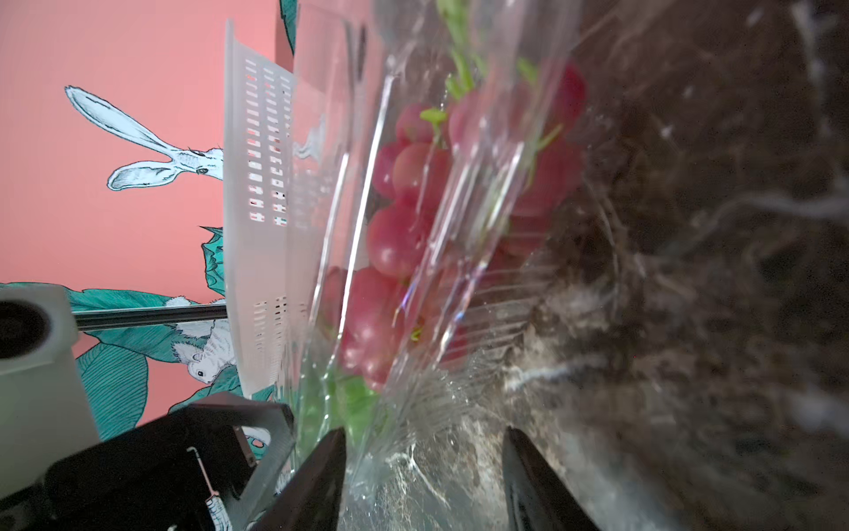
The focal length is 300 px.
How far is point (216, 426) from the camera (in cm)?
14.9
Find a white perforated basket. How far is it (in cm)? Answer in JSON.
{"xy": [258, 83], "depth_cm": 24.6}
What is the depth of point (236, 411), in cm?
13.9
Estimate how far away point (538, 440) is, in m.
0.113
